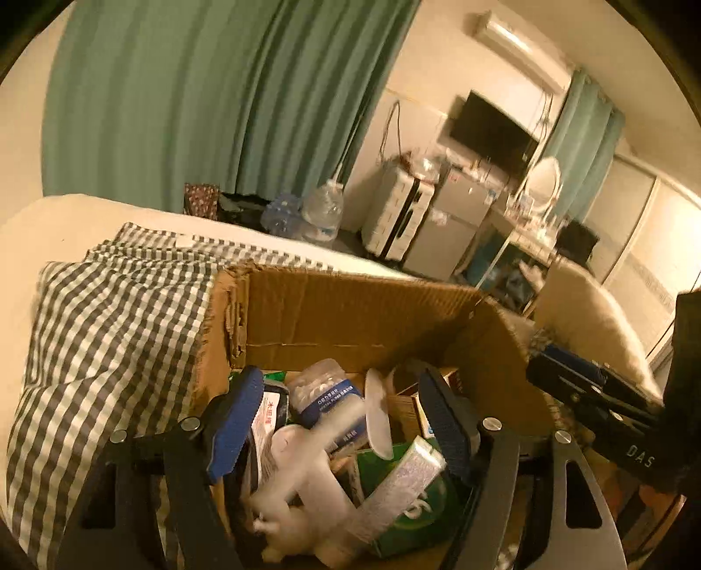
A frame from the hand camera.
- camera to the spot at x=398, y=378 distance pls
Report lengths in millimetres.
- 312 millimetres
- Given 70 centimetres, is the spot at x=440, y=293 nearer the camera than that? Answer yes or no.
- yes
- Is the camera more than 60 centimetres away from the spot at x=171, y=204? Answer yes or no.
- yes
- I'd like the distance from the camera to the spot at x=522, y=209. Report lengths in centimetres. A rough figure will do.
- 173 centimetres
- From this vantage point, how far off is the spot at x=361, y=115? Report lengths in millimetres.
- 1604 millimetres
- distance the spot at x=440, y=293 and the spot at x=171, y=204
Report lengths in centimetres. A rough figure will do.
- 138 centimetres
